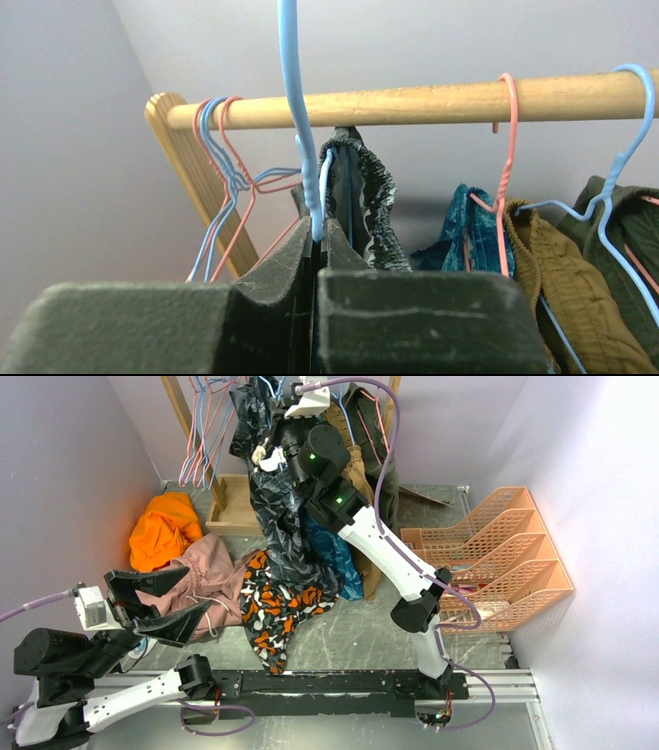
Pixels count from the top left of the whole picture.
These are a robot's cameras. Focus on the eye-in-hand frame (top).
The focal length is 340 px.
nearest pick (the surface at (564, 161), the surface at (603, 349)): the surface at (603, 349)
farther from camera (the surface at (382, 91) vs the surface at (522, 184)): the surface at (522, 184)
3D dist the surface at (480, 161) to the surface at (99, 130): 0.601 m
which farther the surface at (99, 130) or the surface at (480, 161): the surface at (99, 130)
distance from camera to the surface at (478, 126): 0.443 m
